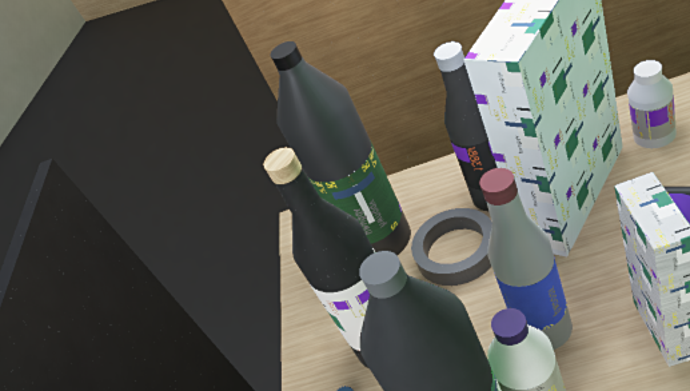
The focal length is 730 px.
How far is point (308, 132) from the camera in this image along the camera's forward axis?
79.9cm

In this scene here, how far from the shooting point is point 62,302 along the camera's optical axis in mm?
922

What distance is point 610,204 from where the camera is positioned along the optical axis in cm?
87.3

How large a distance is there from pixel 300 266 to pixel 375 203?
0.19 metres

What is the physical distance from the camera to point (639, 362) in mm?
720

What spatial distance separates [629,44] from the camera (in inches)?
52.61

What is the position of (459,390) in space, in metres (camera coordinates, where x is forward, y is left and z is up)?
(0.547, -0.087, -0.148)

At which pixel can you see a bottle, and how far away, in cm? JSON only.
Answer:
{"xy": [523, 259], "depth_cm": 67.3}

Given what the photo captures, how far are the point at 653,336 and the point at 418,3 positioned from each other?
0.73 metres

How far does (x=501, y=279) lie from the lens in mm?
704

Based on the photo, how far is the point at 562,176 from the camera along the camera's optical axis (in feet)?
2.59

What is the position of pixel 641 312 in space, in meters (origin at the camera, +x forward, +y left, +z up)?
(0.746, -0.306, -0.121)

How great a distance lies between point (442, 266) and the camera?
2.857 feet
